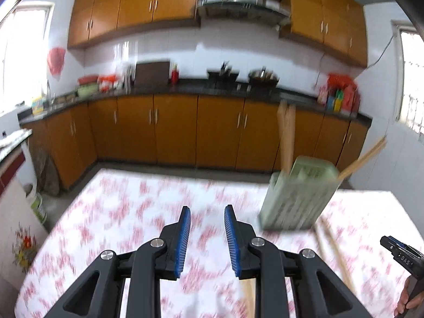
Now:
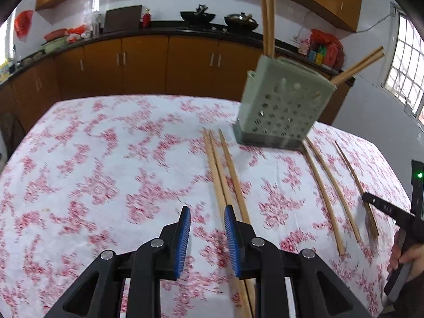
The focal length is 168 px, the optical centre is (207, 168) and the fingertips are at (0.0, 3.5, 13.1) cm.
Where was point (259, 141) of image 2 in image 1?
[279, 228]
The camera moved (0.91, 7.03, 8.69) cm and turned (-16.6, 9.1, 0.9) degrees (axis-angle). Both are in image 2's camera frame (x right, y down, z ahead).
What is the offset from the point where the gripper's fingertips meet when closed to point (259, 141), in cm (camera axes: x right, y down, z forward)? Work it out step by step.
Match in image 1: (279, 228)
Lens distortion: too large to triangulate
Depth by eye ≈ 26.2 cm
Right of the camera ≈ 8.5 cm
Down from the camera ≈ -4.5 cm
Offset = (right, down, depth) - fingertips = (8.5, -4.5, 26.2) - (0.0, 3.5, 13.1) = (8.5, -8.0, 13.1) cm
Would the fingertips close on that exact spot? no
